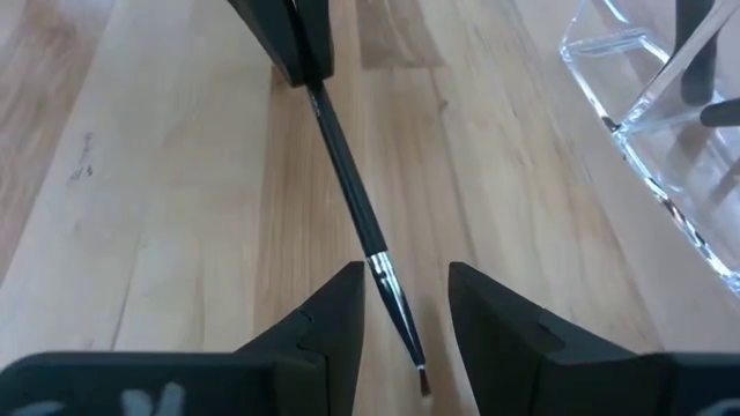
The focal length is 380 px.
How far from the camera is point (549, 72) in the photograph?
0.177 m

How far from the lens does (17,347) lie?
11.6 cm

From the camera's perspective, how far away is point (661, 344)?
0.118 meters

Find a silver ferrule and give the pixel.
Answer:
(383, 270)

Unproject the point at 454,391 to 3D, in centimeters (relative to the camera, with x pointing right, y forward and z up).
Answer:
(2.5, 11.1, -5.4)

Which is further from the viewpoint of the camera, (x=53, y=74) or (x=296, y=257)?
(x=53, y=74)

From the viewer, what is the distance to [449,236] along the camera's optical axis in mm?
135

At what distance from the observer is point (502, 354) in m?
0.071

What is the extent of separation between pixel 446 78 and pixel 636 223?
9.9 cm

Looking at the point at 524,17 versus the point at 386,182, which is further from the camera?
the point at 524,17

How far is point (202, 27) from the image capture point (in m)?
0.191

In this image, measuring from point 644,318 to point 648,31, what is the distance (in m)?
0.154

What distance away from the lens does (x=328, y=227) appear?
5.38 inches

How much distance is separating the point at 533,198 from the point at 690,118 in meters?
0.089

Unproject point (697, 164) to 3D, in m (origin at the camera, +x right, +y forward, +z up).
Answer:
(0.133, 0.152, 0.018)

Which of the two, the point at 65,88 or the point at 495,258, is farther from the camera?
the point at 65,88

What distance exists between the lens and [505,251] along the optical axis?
133 millimetres

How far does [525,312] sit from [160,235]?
0.406 feet
